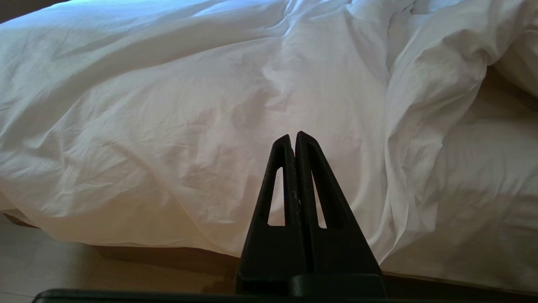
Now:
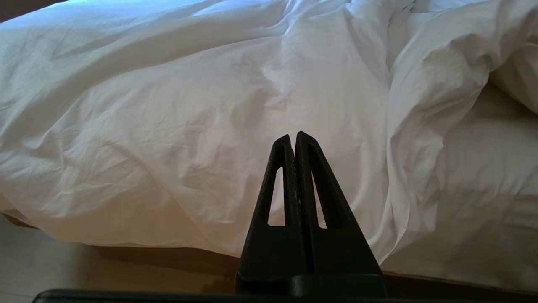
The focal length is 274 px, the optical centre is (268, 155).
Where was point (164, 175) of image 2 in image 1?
[165, 175]
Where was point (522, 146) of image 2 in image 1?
[522, 147]
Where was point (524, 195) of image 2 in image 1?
[524, 195]
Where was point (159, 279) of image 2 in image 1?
[160, 279]
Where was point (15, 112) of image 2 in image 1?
[17, 112]
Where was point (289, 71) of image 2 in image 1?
[290, 72]
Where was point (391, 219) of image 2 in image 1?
[391, 219]
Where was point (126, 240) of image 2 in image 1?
[127, 239]
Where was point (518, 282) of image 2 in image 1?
[517, 282]
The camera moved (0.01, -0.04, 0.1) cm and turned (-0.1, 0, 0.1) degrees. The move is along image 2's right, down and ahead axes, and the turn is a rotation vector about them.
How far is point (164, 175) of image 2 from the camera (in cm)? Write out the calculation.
In image 1: (165, 175)
Lens distortion: small
With the camera's turn undone = (165, 175) rotated by (0.1, 0, -0.1) degrees = (165, 175)
Shift in x = 165 - 164 = 1 px, too small to triangulate
Depth ~ 35.1 cm
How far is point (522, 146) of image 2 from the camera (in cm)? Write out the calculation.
In image 1: (522, 147)
Lens distortion: small
With the camera's turn undone = (522, 147) rotated by (0.1, 0, -0.1) degrees = (522, 146)
Shift in x = 522 - 522 = 0 px, too small to triangulate
Depth ~ 42.2 cm
